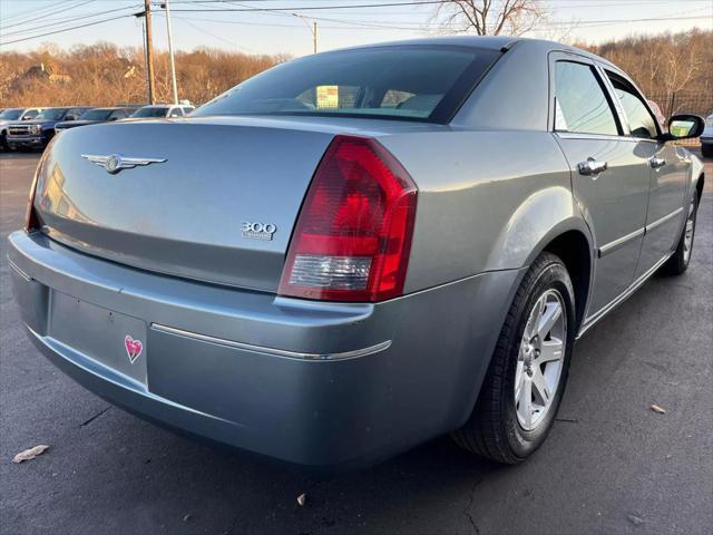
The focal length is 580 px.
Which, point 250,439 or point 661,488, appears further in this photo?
point 661,488

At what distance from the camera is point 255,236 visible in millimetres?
1558

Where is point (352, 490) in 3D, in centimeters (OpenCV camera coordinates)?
(-1, 83, 214)

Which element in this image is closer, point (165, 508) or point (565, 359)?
point (165, 508)

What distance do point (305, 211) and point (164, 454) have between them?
1.42 meters

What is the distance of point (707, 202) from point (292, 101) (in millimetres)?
8591

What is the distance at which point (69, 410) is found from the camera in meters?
2.72

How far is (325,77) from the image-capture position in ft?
8.48

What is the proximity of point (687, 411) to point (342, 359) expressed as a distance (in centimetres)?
203

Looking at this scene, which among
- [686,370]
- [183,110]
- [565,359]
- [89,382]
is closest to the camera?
[89,382]

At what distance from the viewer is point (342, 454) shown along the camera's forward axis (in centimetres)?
155

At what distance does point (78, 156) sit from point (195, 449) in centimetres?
124

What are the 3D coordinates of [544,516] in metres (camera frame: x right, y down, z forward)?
(0.64, 0.85, 1.97)

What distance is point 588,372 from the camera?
3.09 metres

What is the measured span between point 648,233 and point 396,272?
96.0 inches

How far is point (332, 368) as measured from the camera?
1.44m

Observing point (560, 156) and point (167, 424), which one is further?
point (560, 156)

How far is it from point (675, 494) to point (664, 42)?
159 ft

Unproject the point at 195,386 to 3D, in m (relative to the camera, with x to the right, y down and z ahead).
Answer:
(-0.45, 0.33, 1.61)

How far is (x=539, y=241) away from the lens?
2.00 meters

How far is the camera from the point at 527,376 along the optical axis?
89.4 inches

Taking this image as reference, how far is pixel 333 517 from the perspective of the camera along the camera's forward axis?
199 centimetres

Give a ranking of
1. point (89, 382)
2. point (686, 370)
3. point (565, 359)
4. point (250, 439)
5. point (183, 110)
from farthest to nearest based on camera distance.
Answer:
point (183, 110) → point (686, 370) → point (565, 359) → point (89, 382) → point (250, 439)
